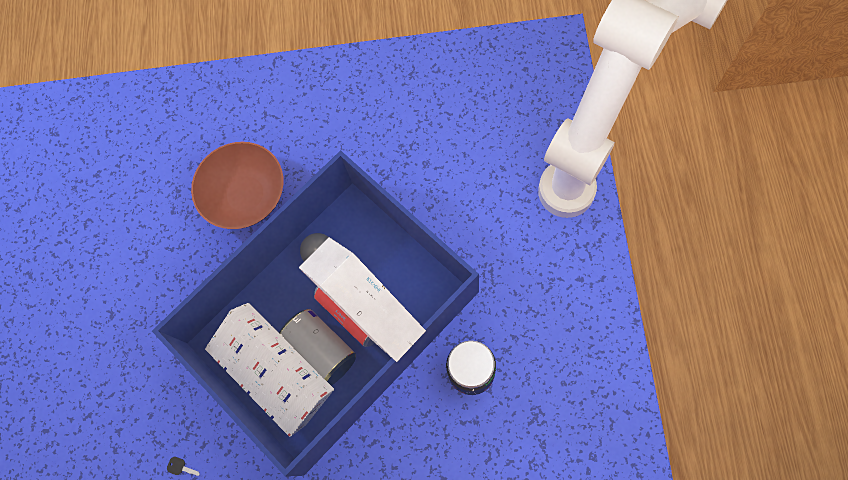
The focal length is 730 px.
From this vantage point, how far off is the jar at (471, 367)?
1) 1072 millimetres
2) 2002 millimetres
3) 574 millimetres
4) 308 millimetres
1
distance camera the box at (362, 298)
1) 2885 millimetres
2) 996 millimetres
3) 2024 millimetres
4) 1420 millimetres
2
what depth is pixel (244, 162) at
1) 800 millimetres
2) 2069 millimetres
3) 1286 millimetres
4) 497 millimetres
3
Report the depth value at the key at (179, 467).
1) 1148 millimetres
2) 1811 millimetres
1
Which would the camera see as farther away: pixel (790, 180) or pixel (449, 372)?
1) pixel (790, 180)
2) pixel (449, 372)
1
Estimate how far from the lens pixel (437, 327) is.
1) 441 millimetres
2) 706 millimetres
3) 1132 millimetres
3
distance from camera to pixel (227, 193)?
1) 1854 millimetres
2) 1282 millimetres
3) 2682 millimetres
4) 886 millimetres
2
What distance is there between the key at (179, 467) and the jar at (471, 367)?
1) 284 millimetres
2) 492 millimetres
2
